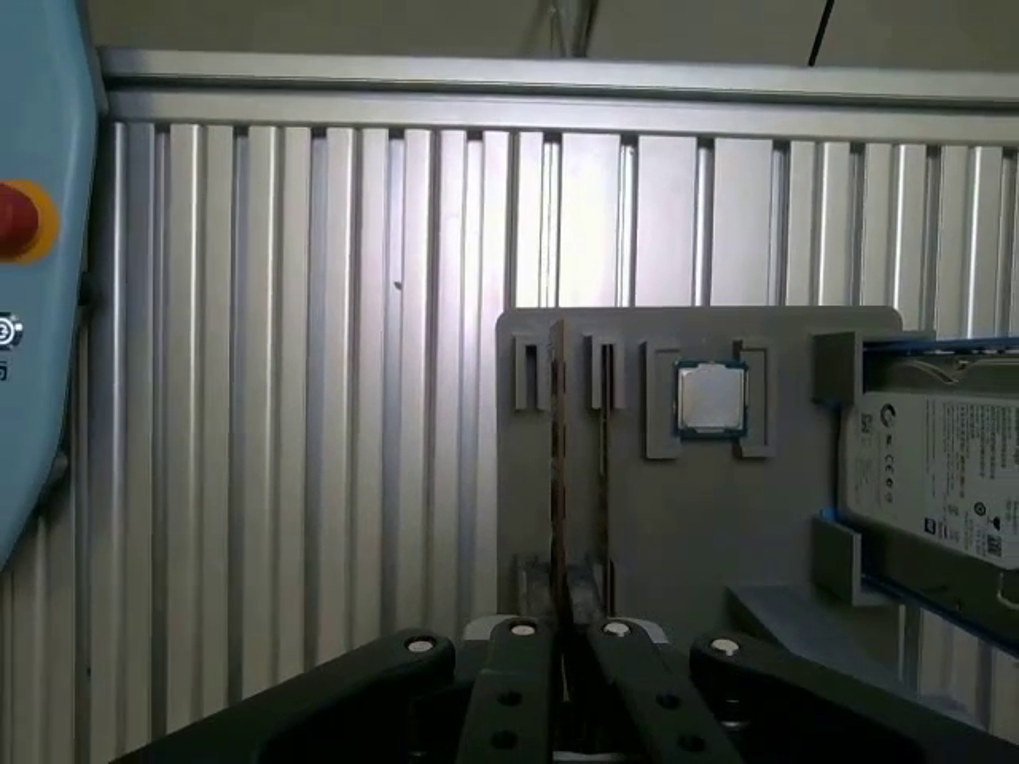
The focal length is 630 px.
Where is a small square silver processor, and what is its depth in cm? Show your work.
Position in the image: (709, 389)
Edge pixels: (710, 362), (710, 436)
Size in the image = 436 - 362 = 74 px
Physical size ≈ 3.6 cm
Distance from the camera = focal length · physical size / size in the image = 630 · 3.6 / 74 = 30.6 cm
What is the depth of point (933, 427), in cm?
24.5
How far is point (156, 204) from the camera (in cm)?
31.8
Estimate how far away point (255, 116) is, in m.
0.315
